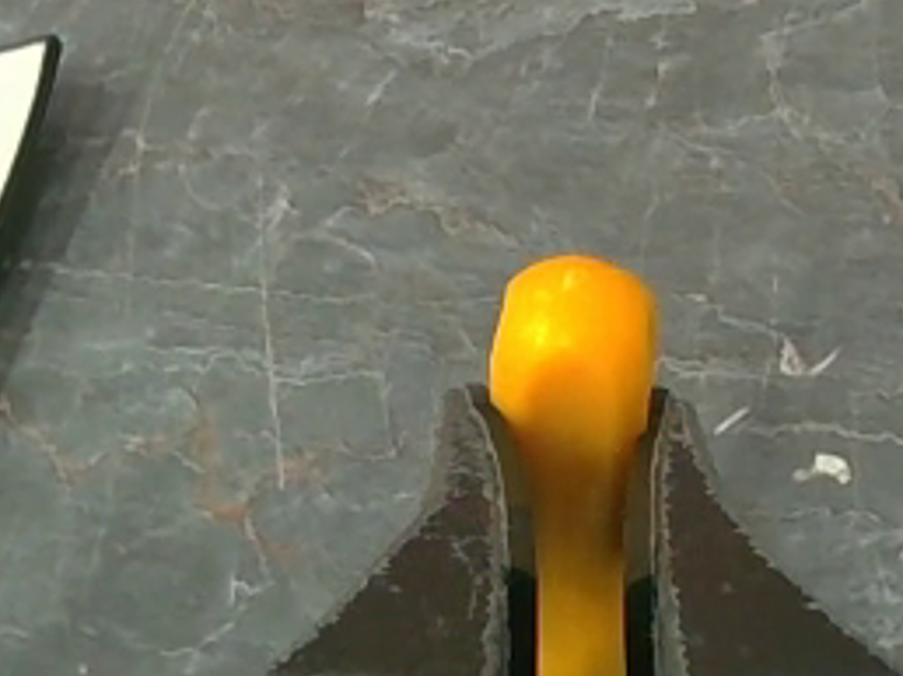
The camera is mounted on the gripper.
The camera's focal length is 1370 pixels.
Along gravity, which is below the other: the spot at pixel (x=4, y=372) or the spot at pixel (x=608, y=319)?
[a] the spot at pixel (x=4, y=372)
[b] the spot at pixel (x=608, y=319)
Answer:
[a]
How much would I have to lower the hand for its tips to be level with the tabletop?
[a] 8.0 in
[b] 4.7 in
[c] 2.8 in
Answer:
[b]
